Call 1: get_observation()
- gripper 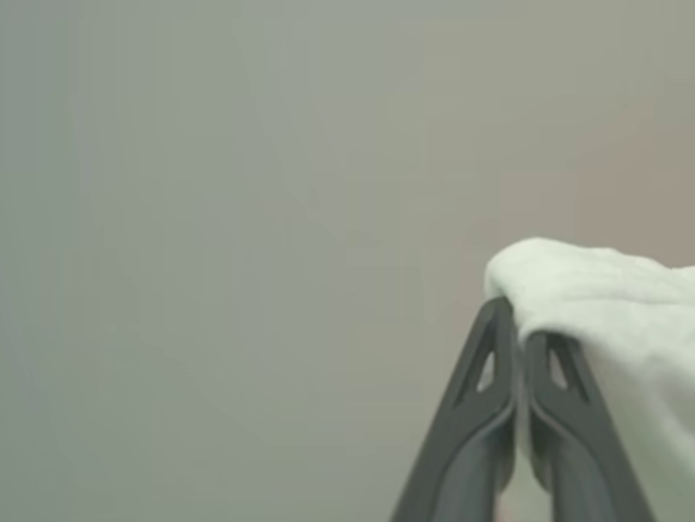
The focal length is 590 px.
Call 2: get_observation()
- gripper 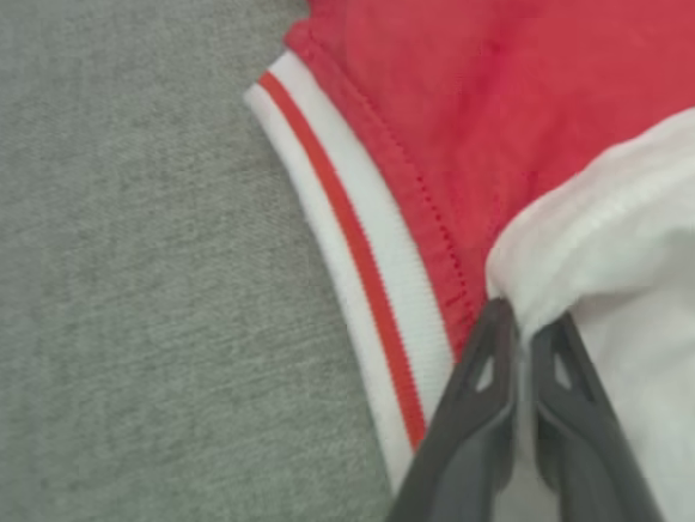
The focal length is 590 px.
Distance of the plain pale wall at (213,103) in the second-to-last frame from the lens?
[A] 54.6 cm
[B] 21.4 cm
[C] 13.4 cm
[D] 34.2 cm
[D] 34.2 cm
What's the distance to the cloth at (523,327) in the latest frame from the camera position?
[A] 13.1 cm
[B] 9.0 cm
[B] 9.0 cm
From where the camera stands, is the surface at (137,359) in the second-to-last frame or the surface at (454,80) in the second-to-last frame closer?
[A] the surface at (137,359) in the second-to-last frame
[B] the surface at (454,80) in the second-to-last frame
[B] the surface at (454,80) in the second-to-last frame
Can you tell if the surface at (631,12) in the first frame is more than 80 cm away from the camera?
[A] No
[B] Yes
[A] No
